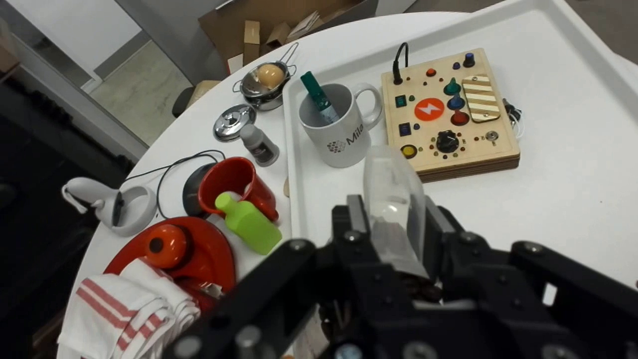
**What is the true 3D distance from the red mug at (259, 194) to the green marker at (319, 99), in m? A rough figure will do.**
~0.16m.

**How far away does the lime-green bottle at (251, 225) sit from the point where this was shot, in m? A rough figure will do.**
~0.47m.

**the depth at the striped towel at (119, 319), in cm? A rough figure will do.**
~44cm.

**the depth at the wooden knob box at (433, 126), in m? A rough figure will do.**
~0.50m.

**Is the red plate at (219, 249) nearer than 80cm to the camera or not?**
Yes.

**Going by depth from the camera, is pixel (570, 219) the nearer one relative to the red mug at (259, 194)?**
Yes.

